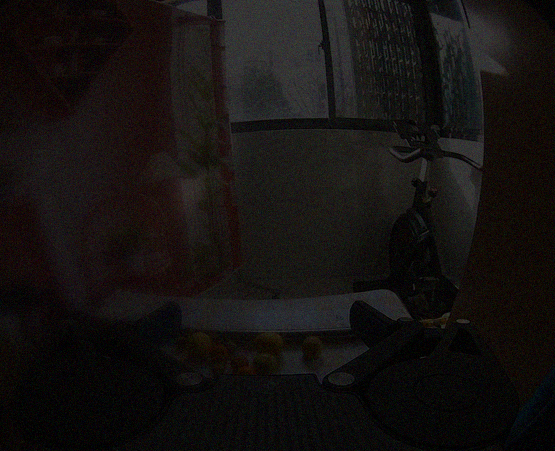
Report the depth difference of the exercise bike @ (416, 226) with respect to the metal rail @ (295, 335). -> ~0.582m
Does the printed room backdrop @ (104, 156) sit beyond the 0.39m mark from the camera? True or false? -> True
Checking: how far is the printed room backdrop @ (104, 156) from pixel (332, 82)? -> ~1.393m
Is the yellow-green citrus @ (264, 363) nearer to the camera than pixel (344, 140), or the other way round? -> The yellow-green citrus @ (264, 363)
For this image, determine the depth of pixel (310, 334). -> ~0.562m
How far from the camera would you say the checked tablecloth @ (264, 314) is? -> ~0.686m
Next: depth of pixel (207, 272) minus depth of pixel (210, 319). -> ~0.677m
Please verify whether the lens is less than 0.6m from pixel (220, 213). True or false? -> False
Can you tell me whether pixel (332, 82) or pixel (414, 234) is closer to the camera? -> Pixel (414, 234)
